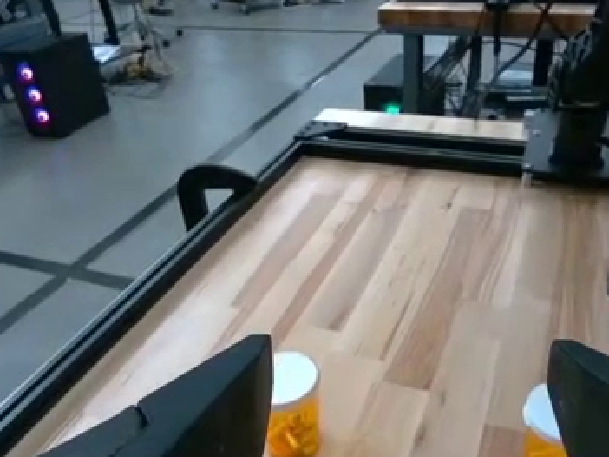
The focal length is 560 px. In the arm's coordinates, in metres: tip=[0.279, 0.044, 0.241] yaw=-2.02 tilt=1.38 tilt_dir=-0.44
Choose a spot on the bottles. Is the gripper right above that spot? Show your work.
Bottles: pixel (292, 409)
Where the gripper would land: below the picture
Error right in the picture: about -0.066 m
Error up in the picture: about 0.168 m
Picture right, in the arm's axes = (cos(yaw), sin(yaw)) = (cos(-2.02), sin(-2.02)) = (-0.434, -0.901)
Picture up, in the arm's axes = (-sin(yaw), cos(yaw)) = (0.901, -0.434)
Move = error right * picture right + error up * picture up = -0.066 * (-0.434, -0.901) + 0.168 * (0.901, -0.434) = (0.180, -0.013) m
New position = tip + move = (0.279, 0.044) + (0.180, -0.013) = (0.459, 0.031) m
Distance to move = sqrt(0.180^2 + (-0.013)^2) = 0.180 m
Lined up (within 0.02 m)? 0.180 >= 0.02, so no
